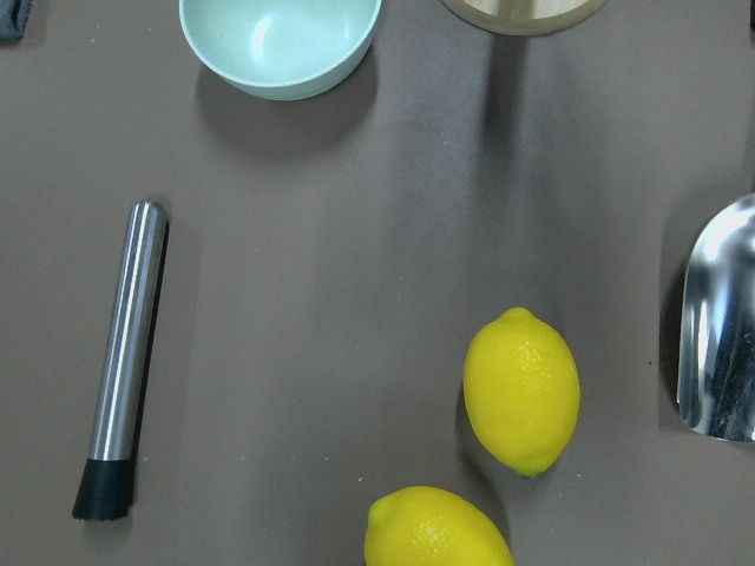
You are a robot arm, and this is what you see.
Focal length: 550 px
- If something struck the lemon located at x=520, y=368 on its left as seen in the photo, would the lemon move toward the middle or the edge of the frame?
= the edge
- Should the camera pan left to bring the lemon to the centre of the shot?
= no
